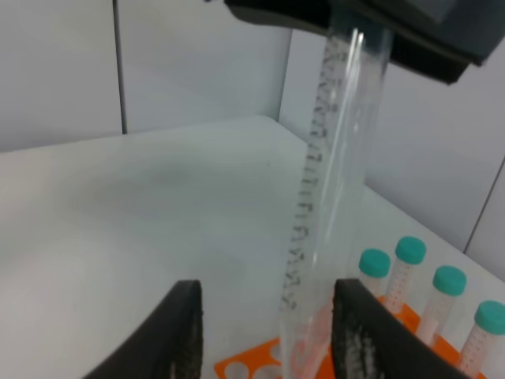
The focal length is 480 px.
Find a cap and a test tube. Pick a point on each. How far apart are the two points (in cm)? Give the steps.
Cap: pixel (374, 262), depth ≈ 34.5 cm
Test tube: pixel (450, 279), depth ≈ 33.6 cm
Gap in the image plane ≈ 5.1 cm
Depth gap = 34.5 - 33.6 = 0.9 cm
Distance = √(gap in the image plane² + depth gap²) = √(5.1² + 0.9²) = 5.2 cm
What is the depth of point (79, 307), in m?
0.431
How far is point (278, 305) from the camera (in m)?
0.460
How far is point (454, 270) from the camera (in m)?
0.344
